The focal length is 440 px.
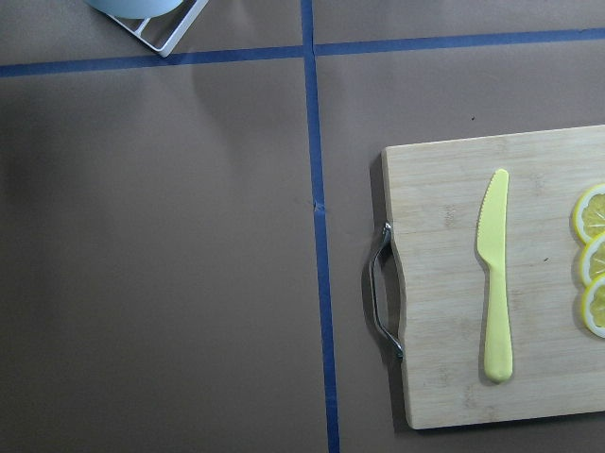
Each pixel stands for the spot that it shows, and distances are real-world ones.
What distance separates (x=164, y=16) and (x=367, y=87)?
0.597ft

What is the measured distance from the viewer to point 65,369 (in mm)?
377

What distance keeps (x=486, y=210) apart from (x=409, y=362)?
142mm

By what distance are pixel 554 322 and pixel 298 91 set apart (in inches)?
11.46

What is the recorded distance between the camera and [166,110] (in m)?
0.377

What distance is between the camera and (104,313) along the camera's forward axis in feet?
1.237

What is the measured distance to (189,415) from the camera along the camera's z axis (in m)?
0.378

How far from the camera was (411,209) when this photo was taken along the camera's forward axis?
0.367 metres

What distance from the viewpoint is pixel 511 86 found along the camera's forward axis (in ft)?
1.237

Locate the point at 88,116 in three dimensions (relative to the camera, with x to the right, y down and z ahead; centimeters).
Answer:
(-18.4, -9.7, 37.6)

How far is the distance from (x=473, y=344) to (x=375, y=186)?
0.156 metres

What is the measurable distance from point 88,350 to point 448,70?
392 millimetres

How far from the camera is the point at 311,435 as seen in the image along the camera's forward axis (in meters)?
0.379

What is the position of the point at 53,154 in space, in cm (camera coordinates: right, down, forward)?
(-21.4, -6.4, 37.6)

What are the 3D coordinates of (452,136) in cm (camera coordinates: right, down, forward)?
(12.8, -8.0, 37.7)

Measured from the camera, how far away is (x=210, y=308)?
378 mm

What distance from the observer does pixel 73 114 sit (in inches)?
14.81

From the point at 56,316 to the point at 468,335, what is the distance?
0.350 m
